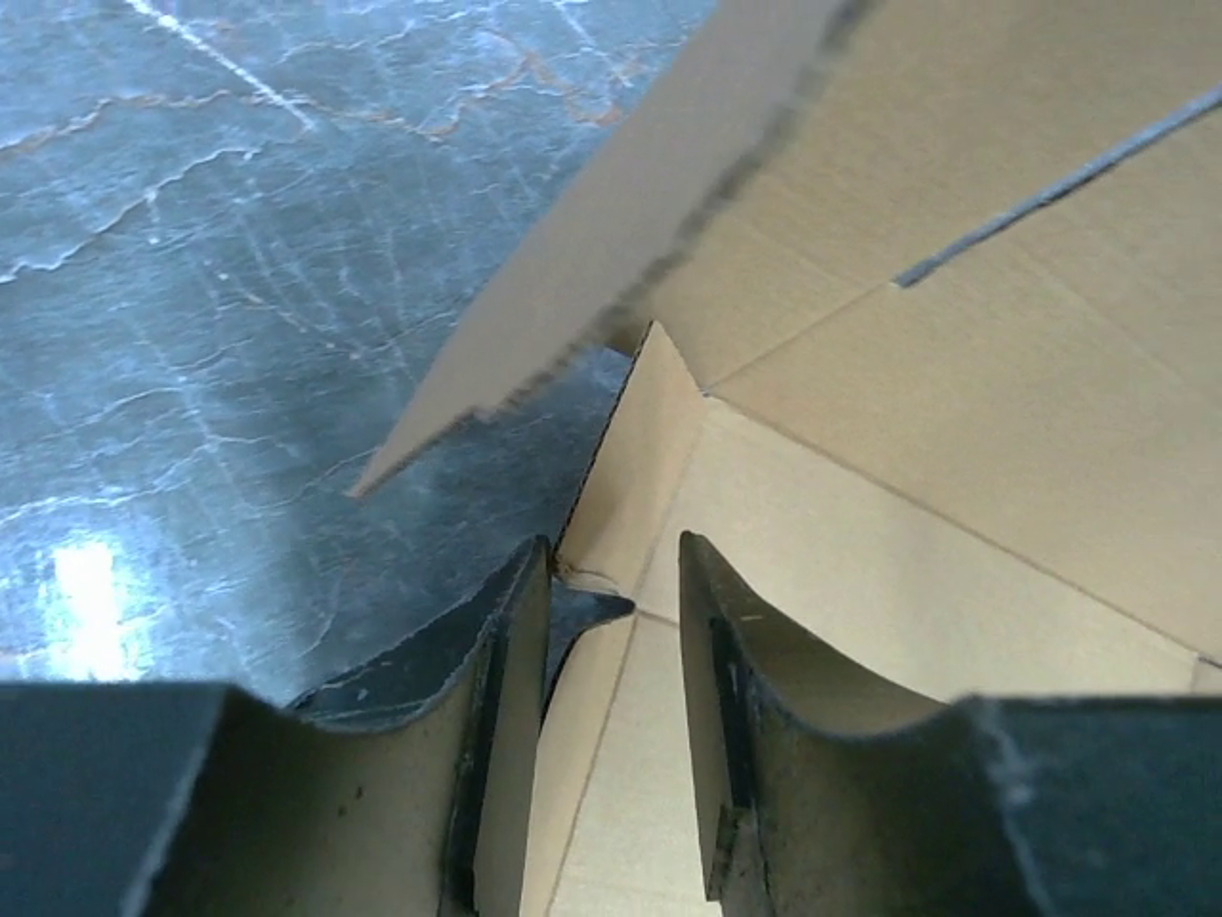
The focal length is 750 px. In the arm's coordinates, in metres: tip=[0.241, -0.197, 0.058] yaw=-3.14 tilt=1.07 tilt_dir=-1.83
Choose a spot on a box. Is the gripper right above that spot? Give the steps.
Box: at (923, 390)
Where the gripper would land: (568, 555)
Offset right in the picture ≈ 0.080 m
Offset up in the picture ≈ 0.040 m
Picture right, in the arm's axes = (cos(yaw), sin(yaw)) = (cos(-3.14), sin(-3.14)) = (-1.000, -0.002)
Picture up, in the arm's axes = (-sin(yaw), cos(yaw)) = (0.002, -1.000)
Move = offset right × picture right + offset up × picture up = 0.080 × (-1.000, -0.002) + 0.040 × (0.002, -1.000) = (-0.080, -0.040) m
Goal = tip + move = (0.241, -0.197) + (-0.080, -0.040) = (0.161, -0.237) m
Length of the move = √((-0.080)² + (-0.040)²) = 0.089 m
Lined up (within 0.02 m)? 0.089 ≥ 0.02, so no
